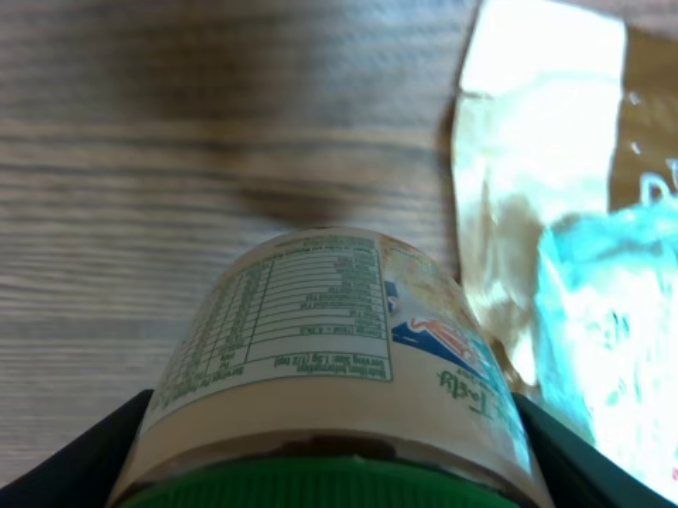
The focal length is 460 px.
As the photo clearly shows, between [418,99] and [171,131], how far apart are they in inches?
2.96

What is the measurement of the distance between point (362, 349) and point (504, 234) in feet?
0.263

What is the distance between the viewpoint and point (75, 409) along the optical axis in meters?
0.187

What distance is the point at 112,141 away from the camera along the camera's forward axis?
137 millimetres

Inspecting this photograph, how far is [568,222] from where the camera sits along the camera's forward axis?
0.403ft

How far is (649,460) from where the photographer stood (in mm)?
131

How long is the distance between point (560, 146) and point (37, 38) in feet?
0.479

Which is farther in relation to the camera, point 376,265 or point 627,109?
point 627,109

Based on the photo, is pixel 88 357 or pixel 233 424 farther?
pixel 88 357

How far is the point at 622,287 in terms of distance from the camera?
0.363 ft

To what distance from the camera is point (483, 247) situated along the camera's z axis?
0.140m

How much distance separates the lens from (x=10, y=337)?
167 mm

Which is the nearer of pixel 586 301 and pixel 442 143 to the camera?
pixel 586 301

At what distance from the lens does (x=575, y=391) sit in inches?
4.59

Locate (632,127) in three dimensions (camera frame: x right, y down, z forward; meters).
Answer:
(0.081, -0.035, 0.128)

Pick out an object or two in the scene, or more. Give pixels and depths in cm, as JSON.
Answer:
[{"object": "cream packet", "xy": [530, 170], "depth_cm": 12.8}, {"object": "jar", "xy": [322, 366], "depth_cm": 6.5}]

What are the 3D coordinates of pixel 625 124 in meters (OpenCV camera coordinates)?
(0.079, -0.036, 0.127)

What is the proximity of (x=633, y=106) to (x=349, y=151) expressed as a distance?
80 millimetres
